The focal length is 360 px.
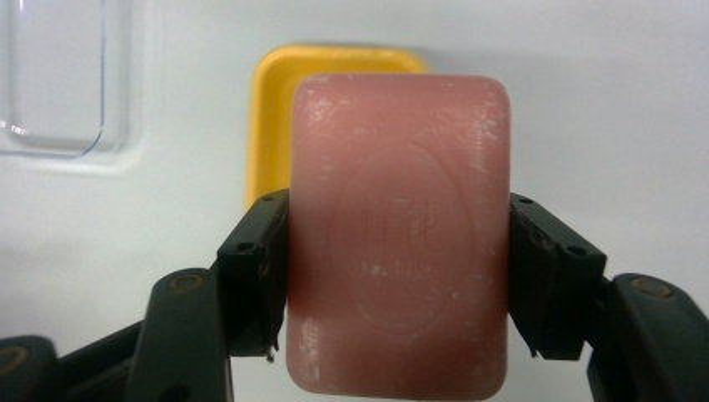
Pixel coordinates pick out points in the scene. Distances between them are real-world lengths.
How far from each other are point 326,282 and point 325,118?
35 mm

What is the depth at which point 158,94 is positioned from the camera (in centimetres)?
23.2

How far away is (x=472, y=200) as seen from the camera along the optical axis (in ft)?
0.256

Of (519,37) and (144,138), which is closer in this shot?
(519,37)

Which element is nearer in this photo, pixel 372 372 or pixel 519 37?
pixel 372 372

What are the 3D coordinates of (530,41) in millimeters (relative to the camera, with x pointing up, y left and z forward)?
(91, -101, 206)

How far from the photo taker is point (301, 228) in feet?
0.269

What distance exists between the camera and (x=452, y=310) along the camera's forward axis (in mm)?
79

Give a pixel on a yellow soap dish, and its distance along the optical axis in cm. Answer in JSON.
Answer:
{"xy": [273, 108], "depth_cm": 19.8}

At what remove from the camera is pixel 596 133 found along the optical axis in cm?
20.7

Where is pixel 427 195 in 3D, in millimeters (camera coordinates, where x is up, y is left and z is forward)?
(1, -16, 77)

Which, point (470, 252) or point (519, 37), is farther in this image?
point (519, 37)

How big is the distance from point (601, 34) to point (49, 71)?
1.117ft

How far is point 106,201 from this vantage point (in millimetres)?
242

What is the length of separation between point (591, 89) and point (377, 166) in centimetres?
19.2

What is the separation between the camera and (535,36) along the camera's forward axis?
8.11 inches

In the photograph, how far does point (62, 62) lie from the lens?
9.25 inches
